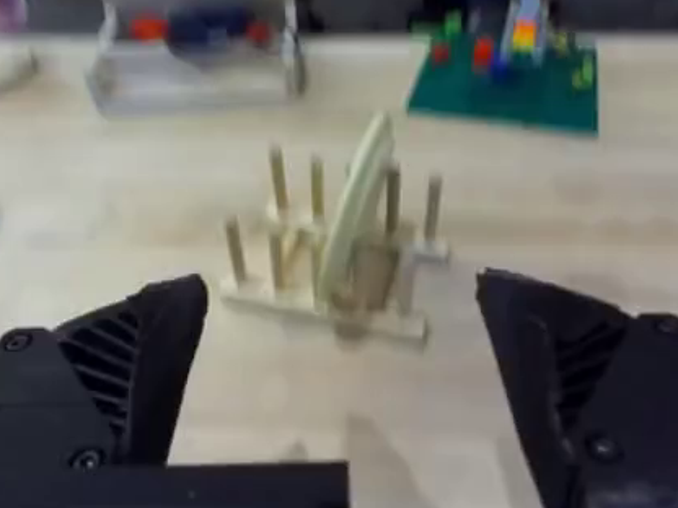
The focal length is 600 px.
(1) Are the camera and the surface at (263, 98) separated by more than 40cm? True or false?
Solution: true
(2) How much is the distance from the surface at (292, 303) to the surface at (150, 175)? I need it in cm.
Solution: approx. 19.0cm
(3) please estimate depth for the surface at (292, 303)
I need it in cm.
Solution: approx. 35.3cm
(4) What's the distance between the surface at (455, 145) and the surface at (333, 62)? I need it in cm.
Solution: approx. 17.8cm
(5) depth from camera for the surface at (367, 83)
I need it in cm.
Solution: approx. 55.8cm
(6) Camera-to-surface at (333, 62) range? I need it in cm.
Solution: approx. 58.9cm
